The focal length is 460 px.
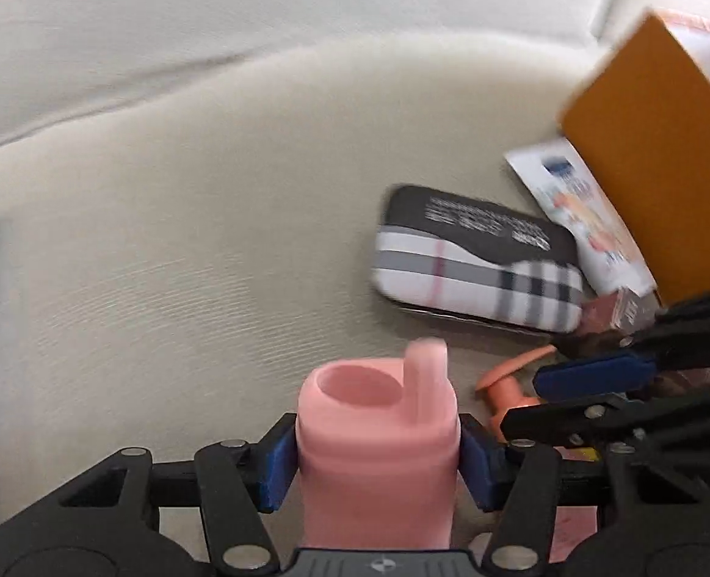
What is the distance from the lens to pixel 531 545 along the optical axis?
0.198 feet

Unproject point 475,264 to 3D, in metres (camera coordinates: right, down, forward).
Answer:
(0.053, -0.011, 0.200)

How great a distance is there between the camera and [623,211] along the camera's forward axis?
0.877 ft

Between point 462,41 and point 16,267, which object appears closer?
point 16,267

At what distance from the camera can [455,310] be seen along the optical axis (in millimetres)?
200

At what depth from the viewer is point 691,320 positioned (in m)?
0.15

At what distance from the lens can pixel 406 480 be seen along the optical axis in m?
0.11

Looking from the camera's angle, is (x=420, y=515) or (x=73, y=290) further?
(x=73, y=290)

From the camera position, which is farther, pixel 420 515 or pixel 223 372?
pixel 223 372

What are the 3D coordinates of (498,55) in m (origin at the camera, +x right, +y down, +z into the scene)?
(0.109, -0.185, 0.319)

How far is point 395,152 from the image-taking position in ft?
0.84

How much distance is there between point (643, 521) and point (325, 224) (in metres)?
0.20

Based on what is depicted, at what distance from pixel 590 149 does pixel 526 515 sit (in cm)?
27.9

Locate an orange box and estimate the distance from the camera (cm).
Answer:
(678,166), 21.6 cm

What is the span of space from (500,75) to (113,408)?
1.066ft

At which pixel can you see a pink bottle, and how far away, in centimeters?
[377,444], 11.3 centimeters

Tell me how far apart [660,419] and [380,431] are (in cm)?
8.0

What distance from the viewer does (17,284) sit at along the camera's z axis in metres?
0.20

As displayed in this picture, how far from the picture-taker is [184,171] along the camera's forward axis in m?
0.23
